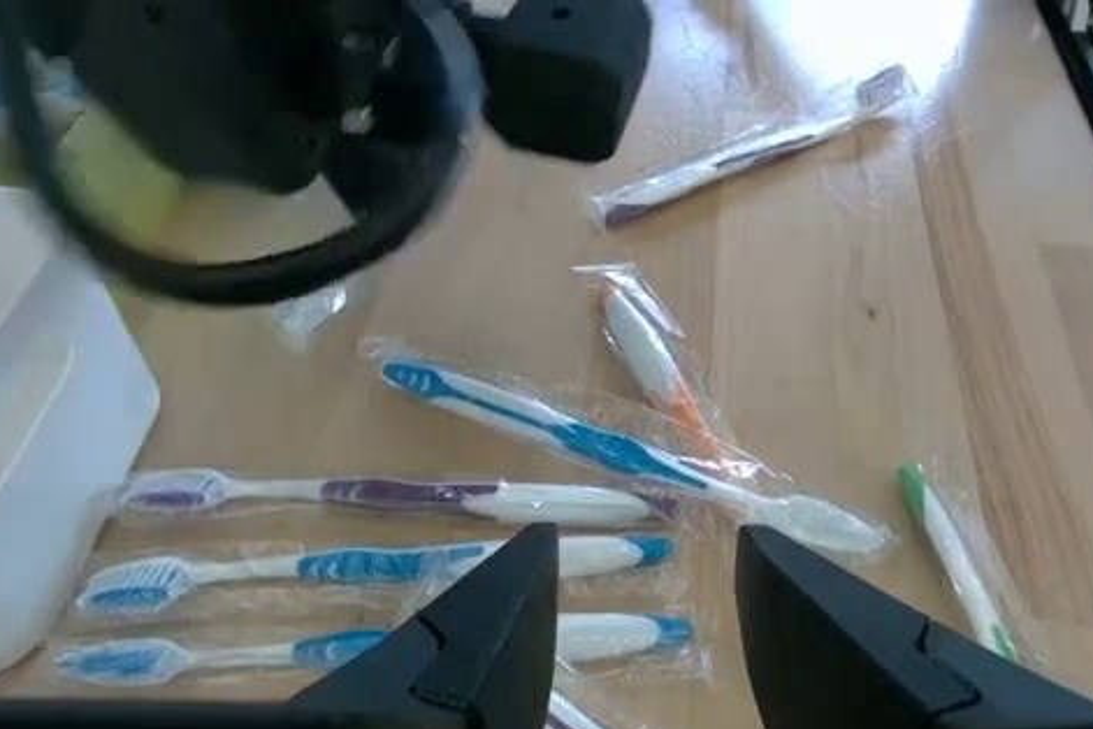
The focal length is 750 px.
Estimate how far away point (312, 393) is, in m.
0.288
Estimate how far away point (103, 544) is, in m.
0.247
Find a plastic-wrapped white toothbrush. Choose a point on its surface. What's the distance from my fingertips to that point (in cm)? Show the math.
Where the fingertips would meet: pixel (645, 556), depth ≈ 11.0 cm
Plastic-wrapped white toothbrush: pixel (163, 491), depth ≈ 25.3 cm
Ahead = object depth - fingertip depth = 25.3 - 11.0 = 14.3 cm
Right of the fingertips ≈ -15.0 cm
Down from the fingertips ≈ 0.3 cm
Total distance = √(ahead² + right² + down²) = √(14.3² + (-15.0)² + 0.3²) = 20.7 cm
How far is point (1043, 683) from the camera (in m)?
0.063
